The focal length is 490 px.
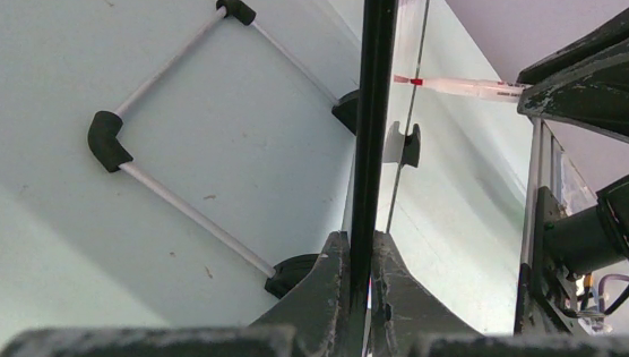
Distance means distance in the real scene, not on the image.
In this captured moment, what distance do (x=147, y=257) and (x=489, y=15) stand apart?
638 millimetres

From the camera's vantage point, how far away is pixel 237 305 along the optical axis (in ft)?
0.729

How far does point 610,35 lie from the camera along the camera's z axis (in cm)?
21.6

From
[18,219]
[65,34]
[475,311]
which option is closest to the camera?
[18,219]

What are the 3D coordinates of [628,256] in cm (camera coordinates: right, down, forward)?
(30.0, 7.5, 43.1)

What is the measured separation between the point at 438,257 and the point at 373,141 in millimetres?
275

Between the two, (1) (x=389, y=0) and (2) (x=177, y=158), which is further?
(2) (x=177, y=158)

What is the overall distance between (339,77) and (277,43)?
0.199 feet

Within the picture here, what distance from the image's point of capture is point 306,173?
0.297 m

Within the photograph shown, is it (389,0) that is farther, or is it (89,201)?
(89,201)

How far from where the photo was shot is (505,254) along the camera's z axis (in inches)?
17.28

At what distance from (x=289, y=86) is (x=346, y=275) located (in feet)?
0.770

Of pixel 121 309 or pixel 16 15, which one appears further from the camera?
pixel 16 15

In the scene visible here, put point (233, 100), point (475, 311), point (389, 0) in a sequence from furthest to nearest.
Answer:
point (475, 311) → point (233, 100) → point (389, 0)

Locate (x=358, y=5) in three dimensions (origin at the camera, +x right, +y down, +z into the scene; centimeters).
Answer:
(4.2, -16.4, 46.1)

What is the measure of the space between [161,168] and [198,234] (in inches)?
1.34

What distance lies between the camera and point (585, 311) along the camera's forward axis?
482 millimetres

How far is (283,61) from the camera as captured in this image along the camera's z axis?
0.334 metres

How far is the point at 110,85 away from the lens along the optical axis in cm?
23.1

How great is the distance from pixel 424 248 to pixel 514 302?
0.127 meters

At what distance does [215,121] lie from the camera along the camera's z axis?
266 mm

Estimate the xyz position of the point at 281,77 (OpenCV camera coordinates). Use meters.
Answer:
(-0.021, -0.066, 0.323)

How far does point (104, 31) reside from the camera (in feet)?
0.798
